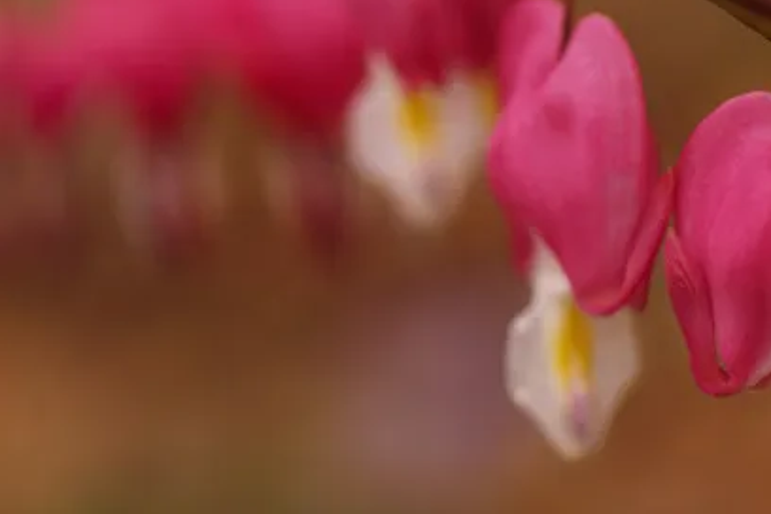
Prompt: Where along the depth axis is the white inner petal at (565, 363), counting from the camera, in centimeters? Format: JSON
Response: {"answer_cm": 12.9}

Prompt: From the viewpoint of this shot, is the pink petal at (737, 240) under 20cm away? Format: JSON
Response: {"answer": true}

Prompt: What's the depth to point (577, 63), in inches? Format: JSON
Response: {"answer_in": 4.9}

